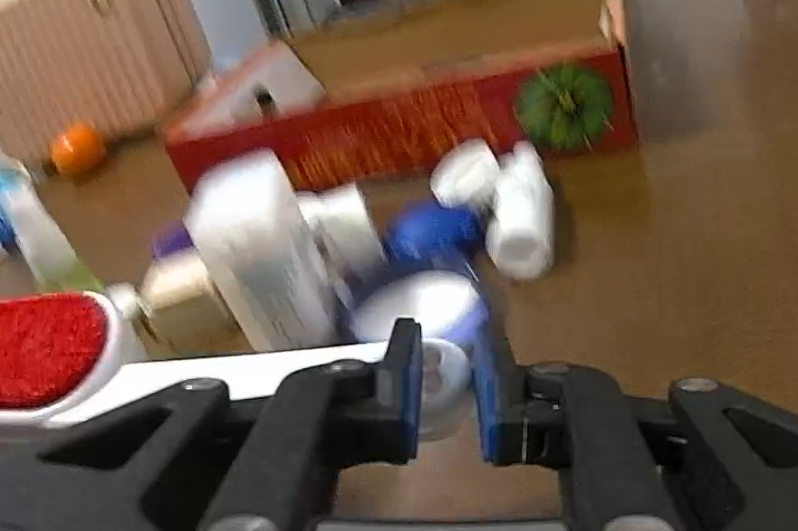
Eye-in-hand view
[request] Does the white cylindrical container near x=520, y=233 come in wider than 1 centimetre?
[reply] Yes.
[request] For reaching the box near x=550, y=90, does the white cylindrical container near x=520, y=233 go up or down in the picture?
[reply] Up.
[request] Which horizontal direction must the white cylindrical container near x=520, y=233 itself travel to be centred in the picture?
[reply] Left.
